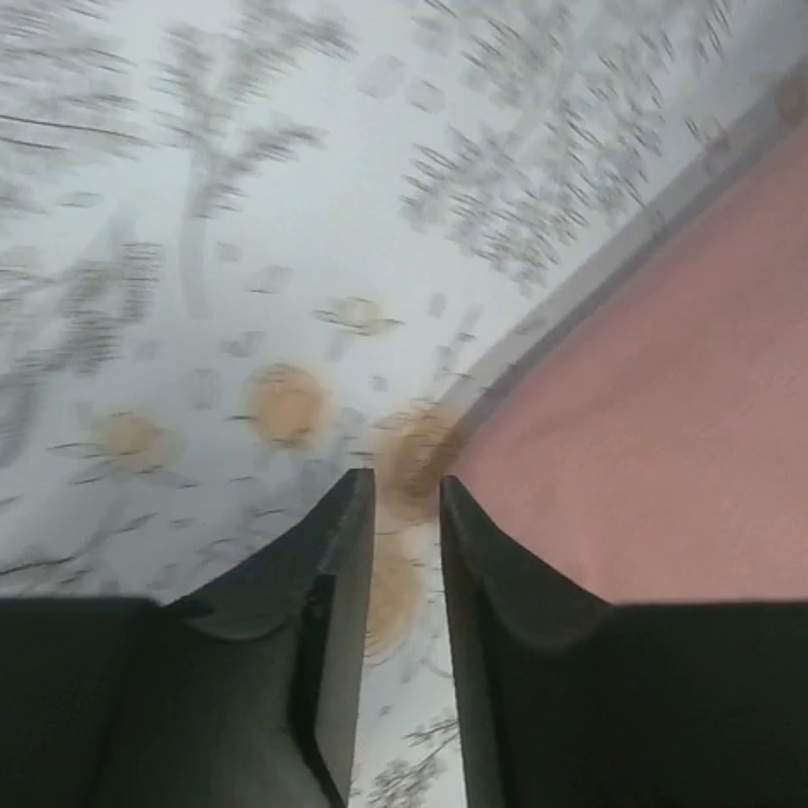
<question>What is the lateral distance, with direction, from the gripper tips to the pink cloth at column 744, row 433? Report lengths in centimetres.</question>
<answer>Right: 8.8 centimetres.</answer>
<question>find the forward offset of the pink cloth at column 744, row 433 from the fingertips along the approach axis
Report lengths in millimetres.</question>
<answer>About 23 millimetres.</answer>
